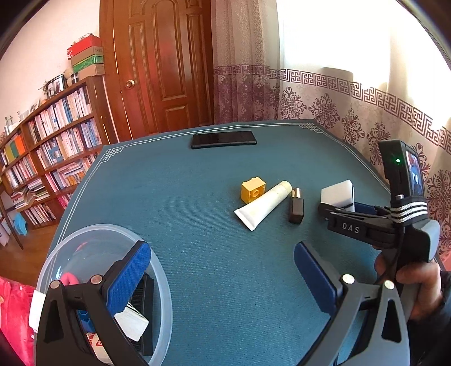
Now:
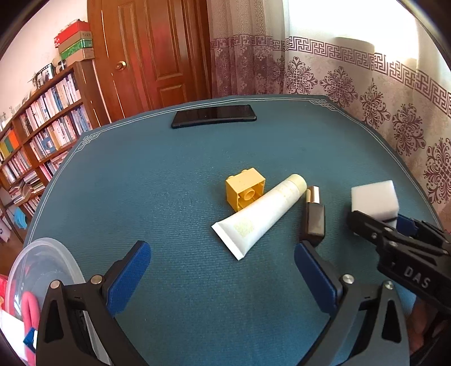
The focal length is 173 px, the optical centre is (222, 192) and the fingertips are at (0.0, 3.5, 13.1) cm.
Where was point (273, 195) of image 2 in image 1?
[270, 193]
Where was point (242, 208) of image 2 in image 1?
[251, 201]
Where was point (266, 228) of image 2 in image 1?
[266, 213]
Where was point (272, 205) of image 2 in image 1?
[270, 199]
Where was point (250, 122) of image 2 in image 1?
[252, 146]
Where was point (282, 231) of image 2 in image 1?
[277, 214]
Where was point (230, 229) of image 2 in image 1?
[245, 213]
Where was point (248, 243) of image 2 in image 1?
[256, 221]
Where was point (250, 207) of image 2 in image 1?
[256, 200]
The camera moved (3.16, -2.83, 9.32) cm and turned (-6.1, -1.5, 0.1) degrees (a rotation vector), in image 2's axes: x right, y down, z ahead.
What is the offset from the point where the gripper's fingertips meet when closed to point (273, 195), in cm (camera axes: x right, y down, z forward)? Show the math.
Same point in image 1: (270, 193)
Lens distortion: small
With the camera's turn undone = (270, 193) rotated by (6.1, 1.5, -0.1) degrees = (275, 174)
Disparity in y = 174 - 195 = -21 px
Pixels from centre = 174 - 192 = -18 px
Depth = (focal length * move down - pixels from centre * move ahead) / disparity = (173 * (-2.83) - (-18) * 9.32) / (-21) = (-489.59 - (-167.76)) / (-21) = -321.83 / (-21) = 15.3 cm
Right of the camera = (x - centre x) * depth / focal length = (273 - 222) * 15.3 / 173 = 4.5 cm
Down from the camera = (y - centre y) * depth / focal length = (195 - 192) * 15.3 / 173 = 0.3 cm
From the fingertips = (right, down, depth) - fingertips = (4.5, 0.3, 15.3) - (0.0, 3.5, 13.1) = (4.5, -3.2, 2.2) cm
If I closed now, would that point be between the fingertips? no
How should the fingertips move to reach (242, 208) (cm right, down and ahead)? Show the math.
Same point in image 1: (251, 201)
Lens distortion: small
With the camera's turn undone = (251, 201) rotated by (6.1, 1.5, -0.1) degrees = (256, 183)
Disparity in y = 183 - 208 = -25 px
Pixels from centre = 183 - 192 = -9 px
Depth = (focal length * move down - pixels from centre * move ahead) / disparity = (173 * (-2.83) - (-9) * 9.32) / (-25) = (-489.59 - (-83.88)) / (-25) = -405.71 / (-25) = 16.2 cm
Right of the camera = (x - centre x) * depth / focal length = (242 - 222) * 16.2 / 173 = 1.9 cm
Down from the camera = (y - centre y) * depth / focal length = (208 - 192) * 16.2 / 173 = 1.5 cm
From the fingertips = (right, down, depth) - fingertips = (1.9, 1.5, 16.2) - (0.0, 3.5, 13.1) = (1.9, -2.0, 3.1) cm
If I closed now, would that point be between the fingertips? no
